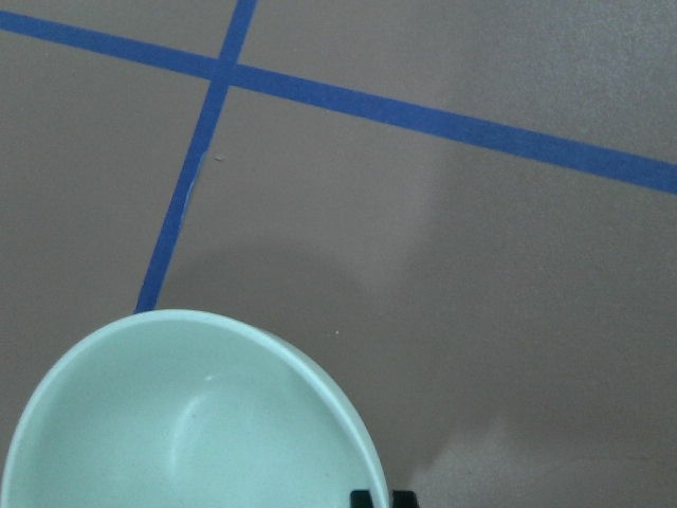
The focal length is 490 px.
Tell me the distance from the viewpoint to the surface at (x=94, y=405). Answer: About 18.4 cm
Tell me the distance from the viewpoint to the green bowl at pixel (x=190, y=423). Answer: About 19.9 cm
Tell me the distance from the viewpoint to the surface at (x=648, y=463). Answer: About 16.2 cm
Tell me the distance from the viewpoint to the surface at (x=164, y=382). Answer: About 19.0 cm
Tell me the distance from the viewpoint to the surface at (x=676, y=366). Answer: About 16.2 cm
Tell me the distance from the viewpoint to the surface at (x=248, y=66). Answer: About 21.6 cm
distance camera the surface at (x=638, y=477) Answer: About 16.3 cm
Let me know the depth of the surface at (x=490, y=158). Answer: About 18.4 cm
